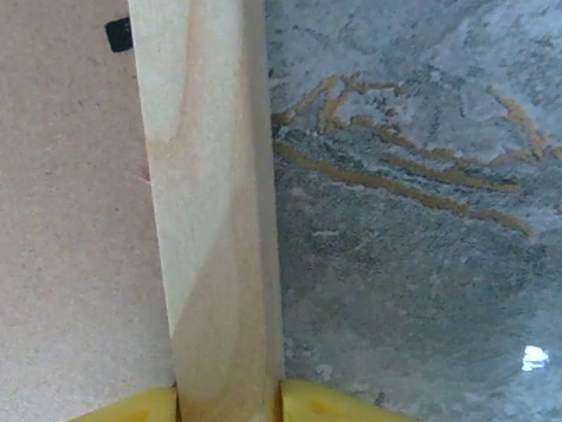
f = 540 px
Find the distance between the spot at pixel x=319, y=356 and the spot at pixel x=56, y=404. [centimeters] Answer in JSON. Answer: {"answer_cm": 5.4}
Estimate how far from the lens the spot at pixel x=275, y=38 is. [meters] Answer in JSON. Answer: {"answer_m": 0.081}
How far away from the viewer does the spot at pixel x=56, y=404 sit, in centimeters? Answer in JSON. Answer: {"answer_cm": 10.5}
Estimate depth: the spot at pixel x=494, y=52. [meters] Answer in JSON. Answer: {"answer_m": 0.077}
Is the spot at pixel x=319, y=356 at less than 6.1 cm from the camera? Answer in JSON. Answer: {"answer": false}
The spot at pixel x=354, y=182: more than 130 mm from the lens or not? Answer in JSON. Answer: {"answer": false}
